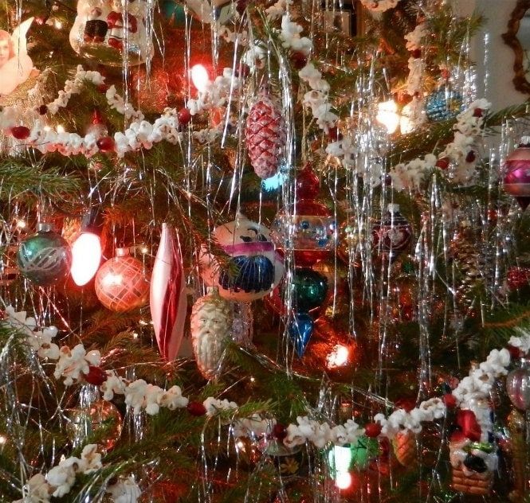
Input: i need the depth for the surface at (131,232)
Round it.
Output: 104 centimeters
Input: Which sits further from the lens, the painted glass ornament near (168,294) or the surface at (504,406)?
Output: The surface at (504,406)
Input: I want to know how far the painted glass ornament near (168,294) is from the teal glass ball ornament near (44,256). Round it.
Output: 11 centimeters
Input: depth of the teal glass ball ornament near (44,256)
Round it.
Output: 83 centimeters
